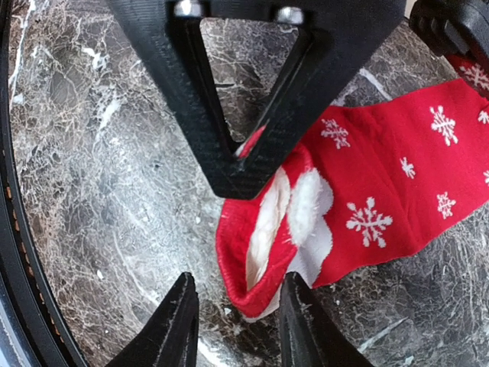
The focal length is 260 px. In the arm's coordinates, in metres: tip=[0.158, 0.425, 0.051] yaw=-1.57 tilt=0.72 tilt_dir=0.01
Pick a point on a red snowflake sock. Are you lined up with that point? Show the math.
Red snowflake sock: at (383, 176)
Spot straight below the gripper: (240, 267)
Offset right in the image ≈ 0.068 m
Offset up in the image ≈ 0.038 m
Image right, in the arm's axes = (cos(yaw), sin(yaw)) = (cos(-1.57), sin(-1.57)) = (0.001, -1.000)
Image up, in the arm's axes = (-sin(yaw), cos(yaw)) = (1.000, 0.001)
Move = offset right * image right + offset up * image up = 0.068 * (0.001, -1.000) + 0.038 * (1.000, 0.001) = (0.038, -0.068) m
Goal = tip + move = (0.158, 0.425) + (0.038, -0.068) = (0.196, 0.357) m
Length of the move = sqrt(0.038^2 + (-0.068)^2) = 0.078 m
Lined up (within 0.02 m)? 0.078 >= 0.02, so no
